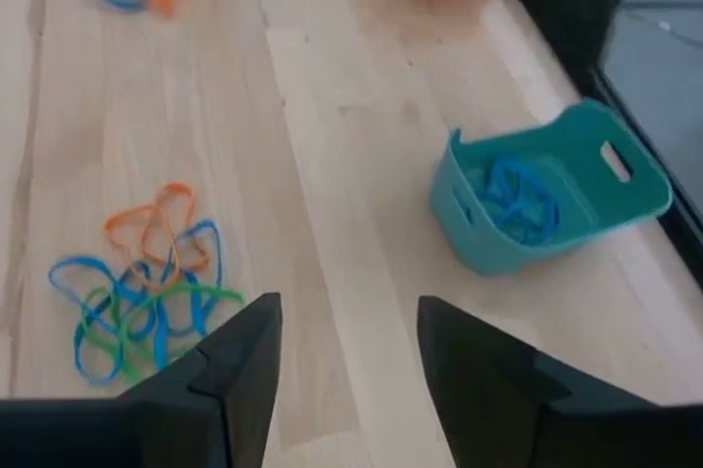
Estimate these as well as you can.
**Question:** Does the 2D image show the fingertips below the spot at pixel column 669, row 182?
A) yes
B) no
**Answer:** A

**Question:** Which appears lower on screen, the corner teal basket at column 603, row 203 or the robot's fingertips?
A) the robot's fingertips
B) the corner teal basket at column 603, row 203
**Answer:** A

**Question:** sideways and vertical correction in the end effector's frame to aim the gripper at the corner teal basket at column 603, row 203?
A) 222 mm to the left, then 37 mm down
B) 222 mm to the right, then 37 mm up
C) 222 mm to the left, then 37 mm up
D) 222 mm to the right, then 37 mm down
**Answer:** D

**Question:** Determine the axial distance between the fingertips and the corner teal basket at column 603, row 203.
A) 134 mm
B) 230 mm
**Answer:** B

